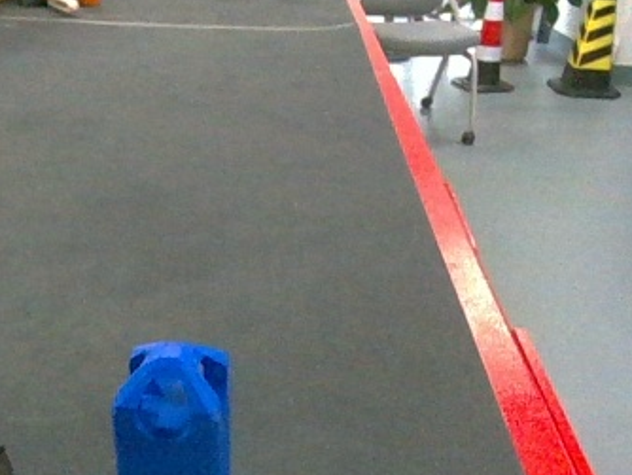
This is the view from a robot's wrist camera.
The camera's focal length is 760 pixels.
**Question:** Distance from camera to the spot at 226,154: does it exceed 200 cm?
1: Yes 2: No
**Answer:** 2

**Question:** The spot at 424,190 is how far from the camera?
1: 78.2 cm 2: 147.5 cm
**Answer:** 1

**Question:** What's the extra depth of the spot at 349,228 beyond the spot at 415,402?
1: 116.1 cm 2: 67.7 cm 3: 39.5 cm 4: 23.0 cm
**Answer:** 4

**Question:** If I'm looking through this camera, how far away is the spot at 184,74?
1: 69.6 cm 2: 27.4 cm 3: 110.8 cm 4: 43.7 cm
**Answer:** 3

**Question:** For this image, determine the depth of the spot at 245,61.
1: 119.2 cm 2: 230.9 cm
**Answer:** 1

